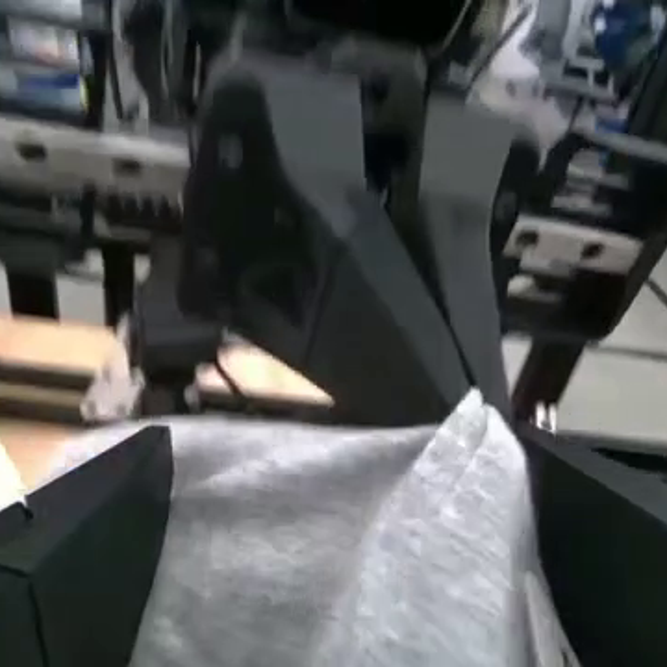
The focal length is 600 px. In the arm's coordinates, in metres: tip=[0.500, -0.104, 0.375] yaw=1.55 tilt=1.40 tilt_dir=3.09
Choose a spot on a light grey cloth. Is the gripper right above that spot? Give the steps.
Light grey cloth: pixel (310, 538)
Spot straight below the gripper: (332, 444)
Gap right in the image ≈ -0.006 m
Gap up in the image ≈ -0.020 m
Image right, in the arm's axes = (cos(yaw), sin(yaw)) = (cos(1.55), sin(1.55)) = (0.021, 1.000)
Image up, in the arm's axes = (-sin(yaw), cos(yaw)) = (-1.000, 0.021)
Move = gap right * image right + gap up * image up = -0.006 * (0.021, 1.000) + (-0.020) * (-1.000, 0.021) = (0.020, -0.006) m
Goal = tip + move = (0.500, -0.104) + (0.020, -0.006) = (0.520, -0.110) m
Distance to move = sqrt(0.020^2 + (-0.006)^2) = 0.021 m
Lined up (within 0.02 m)? 0.021 >= 0.02, so no
